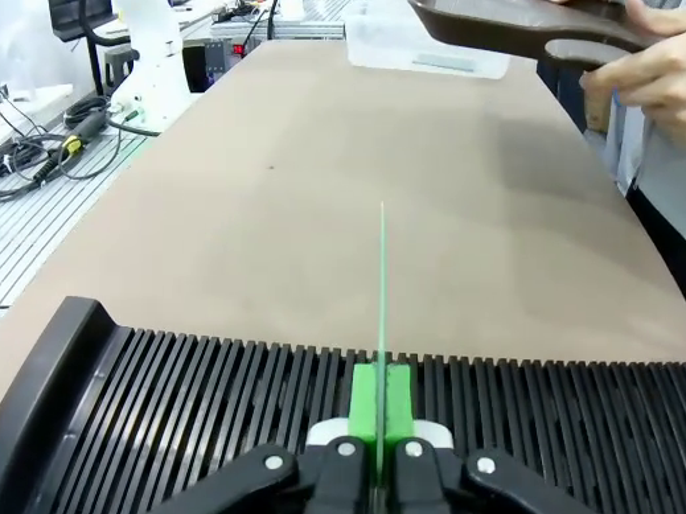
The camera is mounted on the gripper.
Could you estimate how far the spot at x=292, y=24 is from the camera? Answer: 1799 millimeters
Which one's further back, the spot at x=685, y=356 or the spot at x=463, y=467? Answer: The spot at x=685, y=356
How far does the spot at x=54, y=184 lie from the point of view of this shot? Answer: 797 millimeters
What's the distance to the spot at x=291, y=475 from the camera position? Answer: 96 millimeters
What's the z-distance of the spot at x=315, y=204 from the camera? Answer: 458 millimeters
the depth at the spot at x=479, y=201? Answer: 462 millimeters
